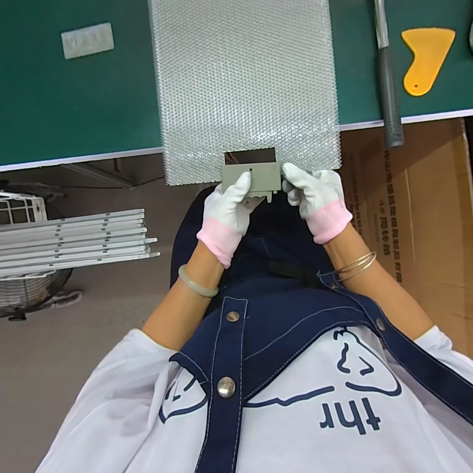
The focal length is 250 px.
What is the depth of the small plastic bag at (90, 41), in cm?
38.0
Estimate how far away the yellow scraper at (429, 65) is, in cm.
34.7
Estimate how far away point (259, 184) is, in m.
0.36
